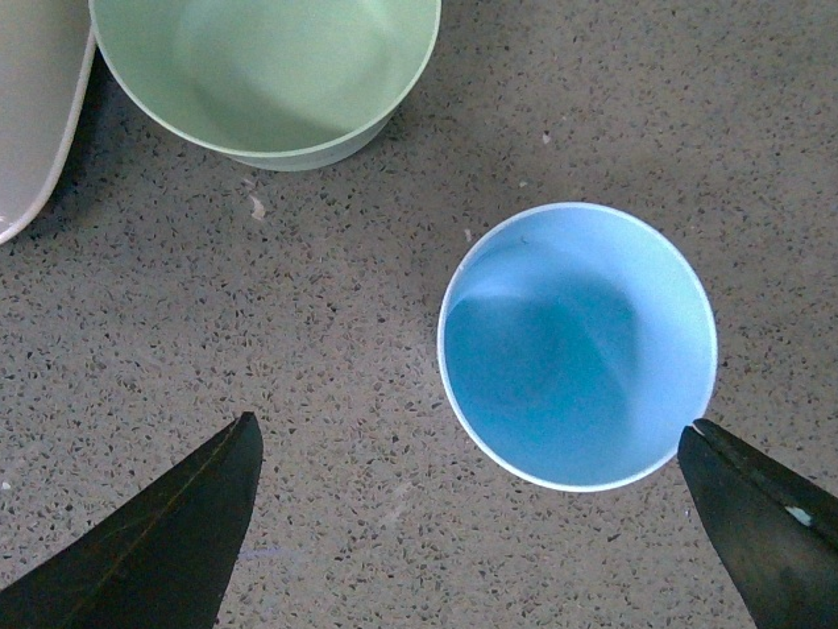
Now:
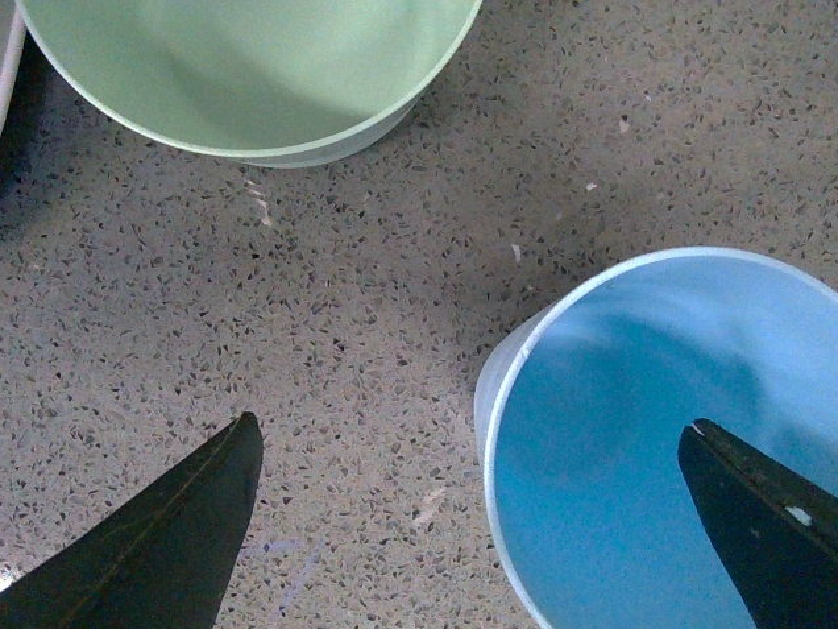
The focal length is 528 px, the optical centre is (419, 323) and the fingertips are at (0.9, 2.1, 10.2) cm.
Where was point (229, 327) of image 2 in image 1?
[245, 295]
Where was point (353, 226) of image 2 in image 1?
[341, 216]
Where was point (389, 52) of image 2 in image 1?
[366, 83]
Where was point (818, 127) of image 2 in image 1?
[690, 139]
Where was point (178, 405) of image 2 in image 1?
[204, 357]
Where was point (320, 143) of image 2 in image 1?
[319, 148]
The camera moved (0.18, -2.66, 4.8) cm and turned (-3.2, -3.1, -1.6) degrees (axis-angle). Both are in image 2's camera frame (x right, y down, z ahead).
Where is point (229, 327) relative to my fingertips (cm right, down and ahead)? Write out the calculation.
Same point in image 1: (245, 295)
Lens distortion: small
With the camera's turn undone = (245, 295) rotated by (3.2, 3.1, 1.6) degrees = (277, 262)
Parallax in y = 262 - 327 = -65 px
Pixels from centre = 262 - 323 = -61 px
Depth = (focal length · move down - pixels from centre · move ahead) / parallax = (528 · (-2.66) - (-61) · 4.8) / (-65) = (-1404.48 - (-292.8)) / (-65) = -1111.68 / (-65) = 17.1 cm
Right of the camera = (x - centre x) · depth / focal length = (229 - 419) · 17.1 / 528 = -6.2 cm
Down from the camera = (y - centre y) · depth / focal length = (327 - 323) · 17.1 / 528 = 0.1 cm
From the fingertips = (right, down, depth) - fingertips = (-6.2, 0.1, 17.1) - (0.9, 2.1, 10.2) = (-7.1, -2.0, 6.9) cm
Between the fingers? no
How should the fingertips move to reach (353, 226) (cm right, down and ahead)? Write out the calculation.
Same point in image 1: (341, 216)
Lens distortion: small
With the camera's turn undone = (341, 216) rotated by (3.2, 3.1, 1.6) degrees = (373, 184)
Parallax in y = 184 - 226 = -42 px
Pixels from centre = 184 - 323 = -139 px
Depth = (focal length · move down - pixels from centre · move ahead) / parallax = (528 · (-2.66) - (-139) · 4.8) / (-42) = (-1404.48 - (-667.2)) / (-42) = -737.28 / (-42) = 17.6 cm
Right of the camera = (x - centre x) · depth / focal length = (353 - 419) · 17.6 / 528 = -2.2 cm
Down from the camera = (y - centre y) · depth / focal length = (226 - 323) · 17.6 / 528 = -3.2 cm
From the fingertips = (right, down, depth) - fingertips = (-2.2, -3.2, 17.6) - (0.9, 2.1, 10.2) = (-3.1, -5.3, 7.4) cm
Between the fingers? no
